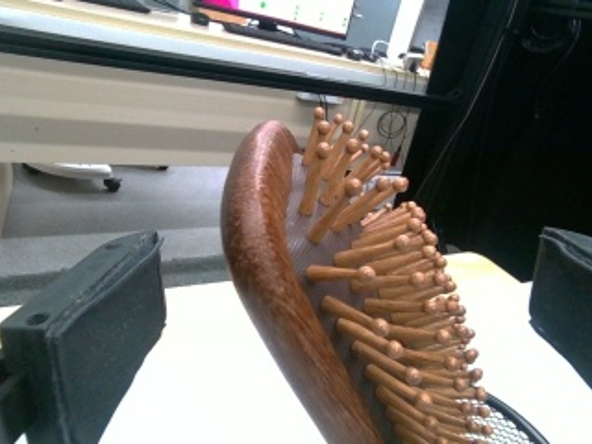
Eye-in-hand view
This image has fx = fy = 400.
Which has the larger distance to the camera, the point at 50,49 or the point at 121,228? The point at 121,228, it's more distant.
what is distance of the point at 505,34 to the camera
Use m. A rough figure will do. The camera is 1.2 metres from the point at 505,34.
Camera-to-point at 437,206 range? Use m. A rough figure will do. Somewhere near 1.4 metres.
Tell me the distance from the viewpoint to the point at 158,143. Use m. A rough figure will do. 1.3 metres from the camera.
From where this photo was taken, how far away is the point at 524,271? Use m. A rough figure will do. 1.3 metres, roughly.
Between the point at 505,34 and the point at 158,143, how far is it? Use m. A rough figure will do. Approximately 1.1 metres.
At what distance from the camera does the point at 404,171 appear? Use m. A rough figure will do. 1.4 metres.
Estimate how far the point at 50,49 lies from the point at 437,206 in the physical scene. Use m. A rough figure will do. Around 1.2 metres, point to point.
